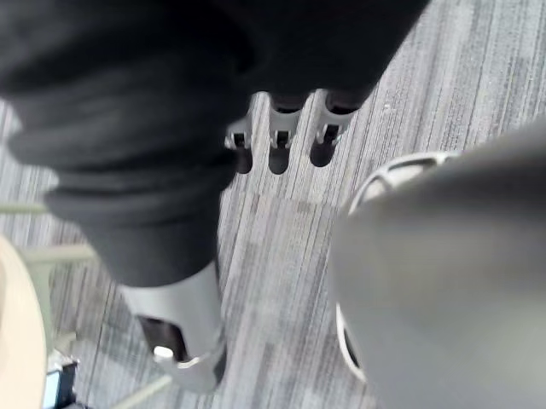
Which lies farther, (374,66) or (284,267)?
(284,267)

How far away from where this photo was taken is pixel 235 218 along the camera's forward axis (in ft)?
2.09

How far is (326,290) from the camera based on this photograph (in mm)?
554

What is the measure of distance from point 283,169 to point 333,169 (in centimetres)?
40.6

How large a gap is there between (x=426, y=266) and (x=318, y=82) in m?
0.08

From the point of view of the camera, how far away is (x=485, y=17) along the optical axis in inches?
19.56

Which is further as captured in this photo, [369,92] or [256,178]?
[256,178]

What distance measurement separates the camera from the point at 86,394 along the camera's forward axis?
29.13 inches

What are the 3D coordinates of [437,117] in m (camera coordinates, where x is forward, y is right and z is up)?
(0.513, 0.343, 0.195)

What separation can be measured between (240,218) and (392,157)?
14.31 inches

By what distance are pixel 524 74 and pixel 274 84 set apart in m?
0.68

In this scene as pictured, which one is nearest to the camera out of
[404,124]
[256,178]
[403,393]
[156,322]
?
[156,322]

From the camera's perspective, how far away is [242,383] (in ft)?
1.96

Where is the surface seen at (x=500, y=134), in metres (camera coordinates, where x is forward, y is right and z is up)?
(0.478, 0.442, 0.151)

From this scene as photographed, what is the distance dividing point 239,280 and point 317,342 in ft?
0.73

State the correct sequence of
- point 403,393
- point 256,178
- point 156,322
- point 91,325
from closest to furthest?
point 156,322
point 403,393
point 256,178
point 91,325

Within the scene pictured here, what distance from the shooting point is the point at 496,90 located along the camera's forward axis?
0.48 m

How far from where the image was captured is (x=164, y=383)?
0.62m

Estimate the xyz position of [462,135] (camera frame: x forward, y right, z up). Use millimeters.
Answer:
(497, 383, 154)

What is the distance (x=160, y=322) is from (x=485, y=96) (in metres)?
0.67

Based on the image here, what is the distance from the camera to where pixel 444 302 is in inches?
3.76

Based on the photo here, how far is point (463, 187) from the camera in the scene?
73 millimetres
